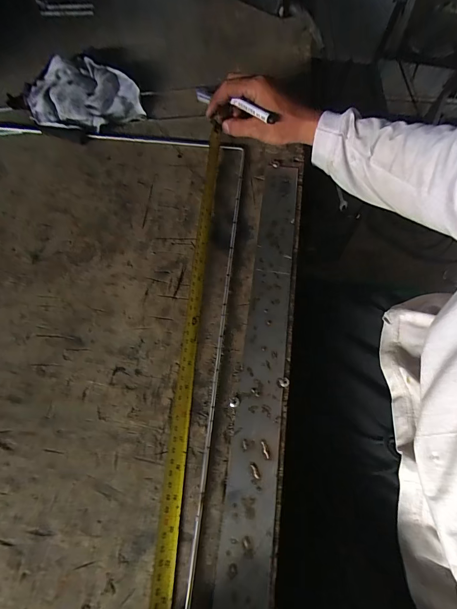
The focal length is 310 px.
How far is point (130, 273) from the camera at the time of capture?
1.252 ft

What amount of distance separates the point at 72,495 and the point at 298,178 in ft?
1.507

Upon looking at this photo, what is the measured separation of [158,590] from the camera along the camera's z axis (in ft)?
0.830

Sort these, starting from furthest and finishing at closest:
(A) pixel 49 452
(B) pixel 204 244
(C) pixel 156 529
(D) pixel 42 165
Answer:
1. (D) pixel 42 165
2. (B) pixel 204 244
3. (A) pixel 49 452
4. (C) pixel 156 529

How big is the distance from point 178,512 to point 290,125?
473 millimetres

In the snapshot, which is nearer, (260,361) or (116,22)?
(260,361)

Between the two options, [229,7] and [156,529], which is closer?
[156,529]

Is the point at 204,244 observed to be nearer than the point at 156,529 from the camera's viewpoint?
No

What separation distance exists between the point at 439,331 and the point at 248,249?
0.743ft

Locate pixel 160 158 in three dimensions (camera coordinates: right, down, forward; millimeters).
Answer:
(-96, -208, 457)

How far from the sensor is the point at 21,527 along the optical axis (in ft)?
0.909

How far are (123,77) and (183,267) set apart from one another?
0.338m

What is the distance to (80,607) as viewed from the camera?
0.829 feet

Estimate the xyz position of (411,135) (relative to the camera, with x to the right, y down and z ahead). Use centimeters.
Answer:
(21.7, -19.8, 36.4)

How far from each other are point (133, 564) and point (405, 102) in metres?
2.106

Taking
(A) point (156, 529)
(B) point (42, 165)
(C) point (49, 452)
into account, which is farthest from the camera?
(B) point (42, 165)

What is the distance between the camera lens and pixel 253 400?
1.035 ft

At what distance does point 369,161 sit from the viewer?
393 millimetres

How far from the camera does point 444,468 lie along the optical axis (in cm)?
24.3

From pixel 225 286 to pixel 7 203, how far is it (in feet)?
1.048

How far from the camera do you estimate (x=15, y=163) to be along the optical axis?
45.8cm

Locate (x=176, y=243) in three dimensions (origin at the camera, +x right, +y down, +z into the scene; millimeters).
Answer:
(-64, -76, 398)

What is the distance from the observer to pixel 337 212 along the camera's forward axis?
750 millimetres
